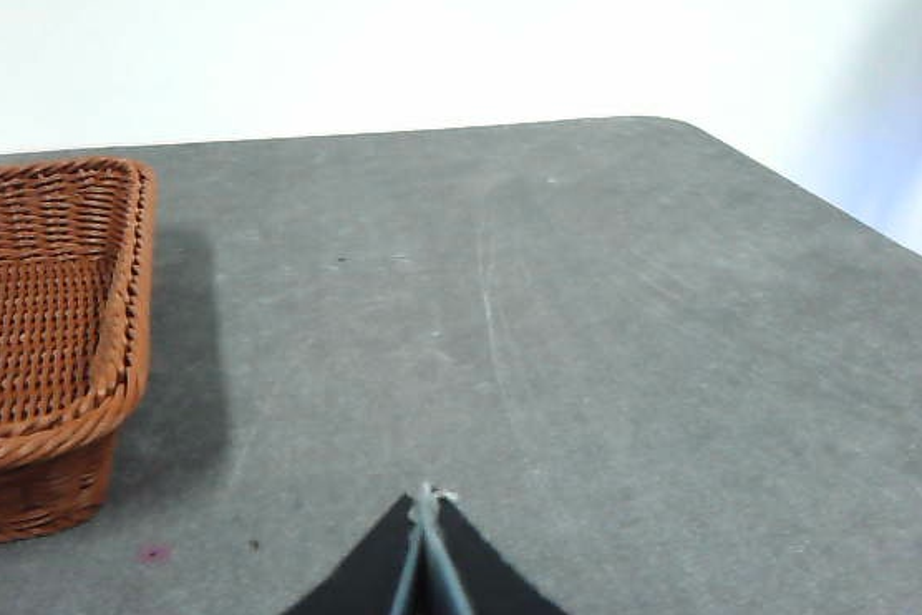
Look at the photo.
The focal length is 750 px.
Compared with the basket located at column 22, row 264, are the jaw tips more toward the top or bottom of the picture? bottom
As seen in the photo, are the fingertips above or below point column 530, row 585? above
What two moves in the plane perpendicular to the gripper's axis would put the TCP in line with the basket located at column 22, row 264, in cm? left by 24.0; down by 3.2
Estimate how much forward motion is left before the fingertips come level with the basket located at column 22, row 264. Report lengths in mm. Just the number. 319
